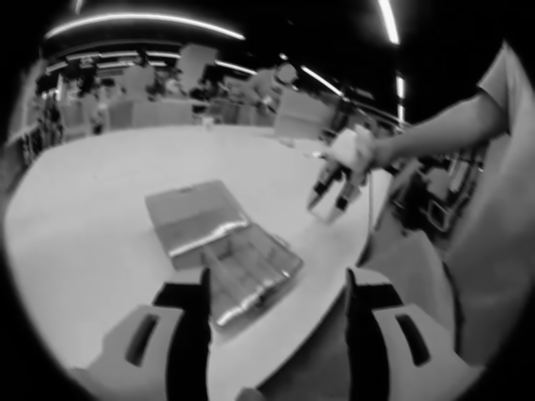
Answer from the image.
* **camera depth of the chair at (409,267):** 20.4 centimetres
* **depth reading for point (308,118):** 144.6 centimetres
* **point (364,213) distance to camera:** 57.4 centimetres
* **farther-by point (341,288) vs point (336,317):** 4.7 centimetres
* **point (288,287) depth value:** 26.4 centimetres
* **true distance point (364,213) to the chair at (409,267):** 38.6 centimetres
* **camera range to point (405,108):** 347.3 centimetres
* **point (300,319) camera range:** 21.5 centimetres
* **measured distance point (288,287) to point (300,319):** 6.1 centimetres
